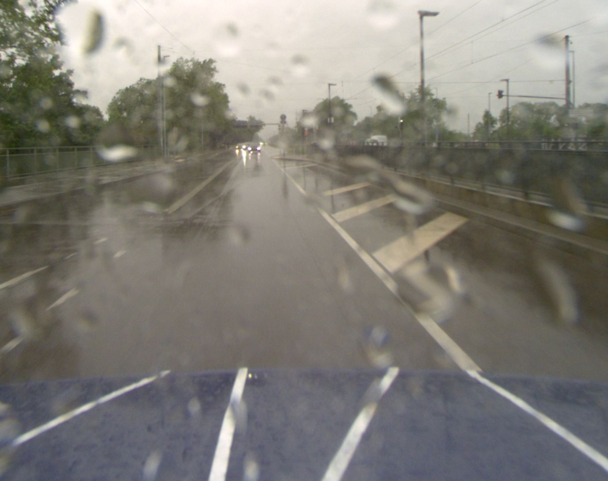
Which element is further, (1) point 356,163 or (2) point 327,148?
(2) point 327,148

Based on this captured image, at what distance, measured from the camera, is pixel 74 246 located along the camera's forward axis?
7401mm

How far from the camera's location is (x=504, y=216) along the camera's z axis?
27.8 ft

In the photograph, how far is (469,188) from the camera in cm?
1019

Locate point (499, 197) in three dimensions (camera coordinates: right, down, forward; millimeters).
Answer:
(3702, -897, 9284)

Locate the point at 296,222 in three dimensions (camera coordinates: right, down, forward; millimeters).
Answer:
(-224, -380, 9107)

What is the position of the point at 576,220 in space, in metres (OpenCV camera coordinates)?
(3.69, -0.35, 6.83)

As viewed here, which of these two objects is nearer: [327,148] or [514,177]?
[514,177]

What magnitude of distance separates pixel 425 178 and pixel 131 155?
25.7 metres

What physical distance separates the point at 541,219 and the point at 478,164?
2.31 meters

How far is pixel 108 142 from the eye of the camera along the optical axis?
31695 mm

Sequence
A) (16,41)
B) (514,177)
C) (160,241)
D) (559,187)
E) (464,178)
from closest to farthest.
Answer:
(559,187), (160,241), (514,177), (464,178), (16,41)

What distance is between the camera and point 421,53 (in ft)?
40.4

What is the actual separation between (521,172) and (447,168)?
3.00 meters

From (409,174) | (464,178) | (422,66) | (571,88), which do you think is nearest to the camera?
(464,178)

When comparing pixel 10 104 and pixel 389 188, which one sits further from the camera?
pixel 10 104

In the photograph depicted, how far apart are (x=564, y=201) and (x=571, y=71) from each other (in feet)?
157

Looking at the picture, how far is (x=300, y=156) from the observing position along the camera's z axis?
38.9 metres

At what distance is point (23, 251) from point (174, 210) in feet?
14.0

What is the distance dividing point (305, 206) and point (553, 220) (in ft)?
17.8

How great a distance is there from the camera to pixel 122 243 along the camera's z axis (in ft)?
24.9

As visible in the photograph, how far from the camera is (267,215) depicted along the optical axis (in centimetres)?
1018

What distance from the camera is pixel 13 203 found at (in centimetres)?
1153
